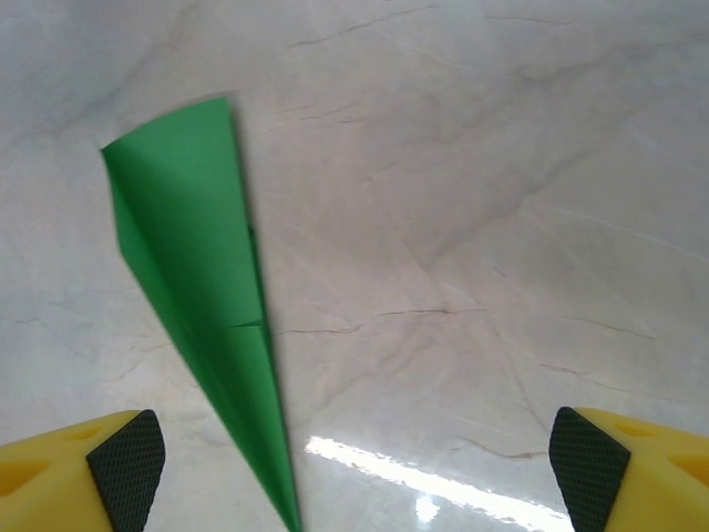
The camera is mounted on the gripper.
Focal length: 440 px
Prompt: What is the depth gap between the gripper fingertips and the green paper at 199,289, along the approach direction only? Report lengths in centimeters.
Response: 11.4 cm

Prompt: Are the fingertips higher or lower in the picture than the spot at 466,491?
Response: higher

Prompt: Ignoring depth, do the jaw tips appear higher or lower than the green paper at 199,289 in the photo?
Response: lower

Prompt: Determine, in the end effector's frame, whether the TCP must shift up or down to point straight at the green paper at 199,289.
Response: down

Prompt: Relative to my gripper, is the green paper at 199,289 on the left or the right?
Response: left

